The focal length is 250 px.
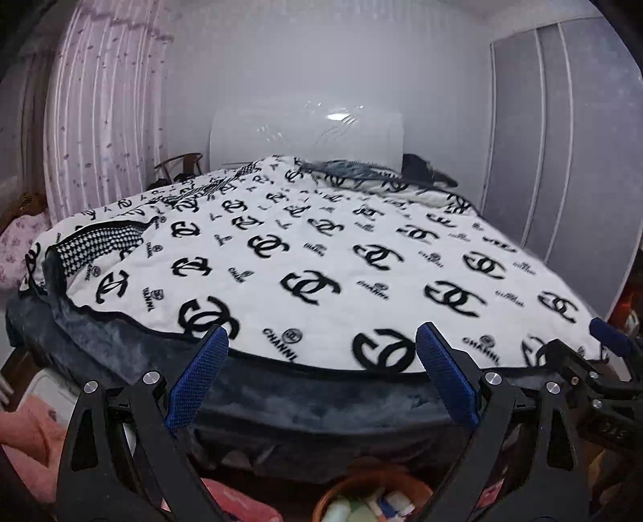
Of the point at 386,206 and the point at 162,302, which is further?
the point at 386,206

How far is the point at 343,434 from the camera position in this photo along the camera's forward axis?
9.42 inches

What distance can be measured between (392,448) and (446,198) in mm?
927

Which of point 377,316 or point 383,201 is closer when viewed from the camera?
point 377,316

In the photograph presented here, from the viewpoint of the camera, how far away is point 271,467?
0.267 meters

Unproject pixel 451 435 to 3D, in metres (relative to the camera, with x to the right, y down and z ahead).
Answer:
(0.186, 0.255, 0.258)

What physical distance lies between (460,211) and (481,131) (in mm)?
2039

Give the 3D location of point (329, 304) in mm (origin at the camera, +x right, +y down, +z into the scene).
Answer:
(10, 69, 392)

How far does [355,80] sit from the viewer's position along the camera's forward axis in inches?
71.80

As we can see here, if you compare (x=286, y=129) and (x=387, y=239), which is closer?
(x=387, y=239)

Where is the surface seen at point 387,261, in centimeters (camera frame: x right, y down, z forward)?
(13.9, 0.0, 52.7)

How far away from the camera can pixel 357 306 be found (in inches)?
15.31

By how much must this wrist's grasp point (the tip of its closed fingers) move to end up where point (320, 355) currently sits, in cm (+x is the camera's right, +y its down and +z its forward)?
(-0.4, 8.6, 16.9)

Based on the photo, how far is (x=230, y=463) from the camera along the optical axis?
266 mm

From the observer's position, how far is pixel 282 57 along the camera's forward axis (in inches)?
66.84

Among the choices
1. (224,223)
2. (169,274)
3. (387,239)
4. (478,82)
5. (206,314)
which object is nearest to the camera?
(206,314)

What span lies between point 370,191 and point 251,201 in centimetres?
50.2

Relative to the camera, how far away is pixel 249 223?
28.51 inches

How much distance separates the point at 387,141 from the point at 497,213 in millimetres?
1385

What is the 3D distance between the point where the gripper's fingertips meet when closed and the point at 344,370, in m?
0.179

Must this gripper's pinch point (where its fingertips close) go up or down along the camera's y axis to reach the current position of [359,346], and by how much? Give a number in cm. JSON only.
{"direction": "down", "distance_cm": 7.9}

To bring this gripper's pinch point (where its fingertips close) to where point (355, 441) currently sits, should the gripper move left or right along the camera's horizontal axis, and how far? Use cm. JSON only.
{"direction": "right", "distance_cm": 3.9}

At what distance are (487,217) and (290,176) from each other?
227.9 cm

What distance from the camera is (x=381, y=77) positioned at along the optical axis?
70.87 inches

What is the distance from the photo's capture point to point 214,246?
576mm

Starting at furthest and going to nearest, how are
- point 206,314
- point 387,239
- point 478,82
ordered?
point 478,82, point 387,239, point 206,314

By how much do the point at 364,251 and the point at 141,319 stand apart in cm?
47.8
